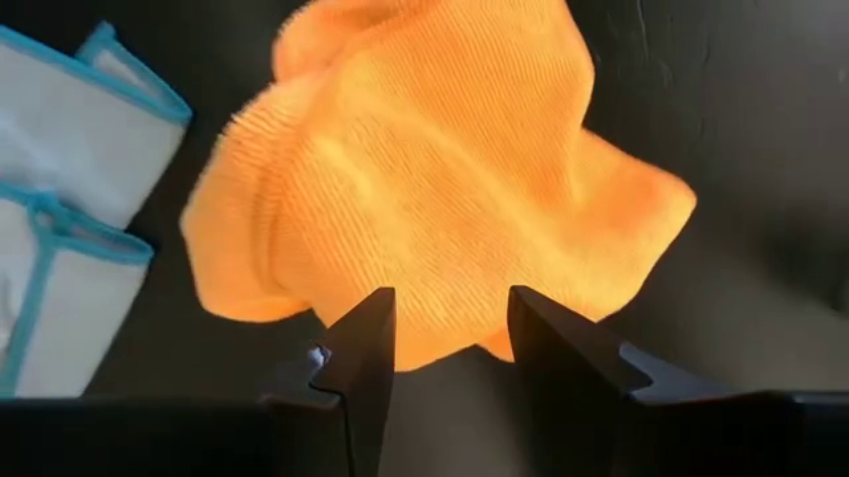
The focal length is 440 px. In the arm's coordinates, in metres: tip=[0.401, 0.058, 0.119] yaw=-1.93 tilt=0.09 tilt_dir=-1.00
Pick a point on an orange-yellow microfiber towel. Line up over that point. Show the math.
Orange-yellow microfiber towel: pixel (425, 172)
Spot straight below the gripper: (442, 248)
Gap right in the picture ≈ -0.006 m
Gap up in the picture ≈ 0.025 m
Picture right, in the arm's axes = (cos(yaw), sin(yaw)) = (cos(-1.93), sin(-1.93)) = (-0.352, -0.936)
Picture up, in the arm's axes = (-sin(yaw), cos(yaw)) = (0.936, -0.352)
Move = gap right · picture right + gap up · picture up = -0.006 · (-0.352, -0.936) + 0.025 · (0.936, -0.352) = (0.026, -0.003) m
New position = tip + move = (0.401, 0.058) + (0.026, -0.003) = (0.427, 0.055) m
Distance to move = √(0.026² + (-0.003)²) = 0.026 m
Lined up before moving (within 0.02 m)? 0.026 ≥ 0.02, so no
